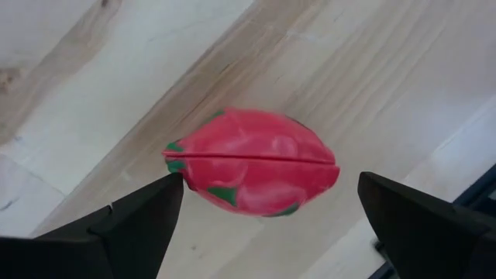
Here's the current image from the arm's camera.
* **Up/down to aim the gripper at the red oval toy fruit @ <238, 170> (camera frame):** up
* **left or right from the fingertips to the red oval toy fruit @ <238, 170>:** left
